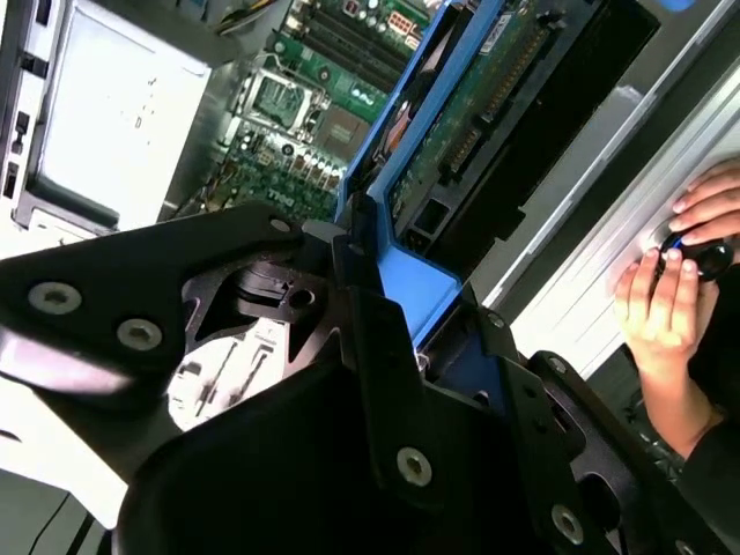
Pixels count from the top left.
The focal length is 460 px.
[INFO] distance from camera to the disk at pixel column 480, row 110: 12.2 centimetres
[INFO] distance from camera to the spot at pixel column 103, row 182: 29.7 centimetres
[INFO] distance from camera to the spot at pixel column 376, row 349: 8.4 centimetres
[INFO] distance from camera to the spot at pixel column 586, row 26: 10.8 centimetres
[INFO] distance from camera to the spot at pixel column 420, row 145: 15.1 centimetres
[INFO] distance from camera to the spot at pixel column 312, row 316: 11.3 centimetres
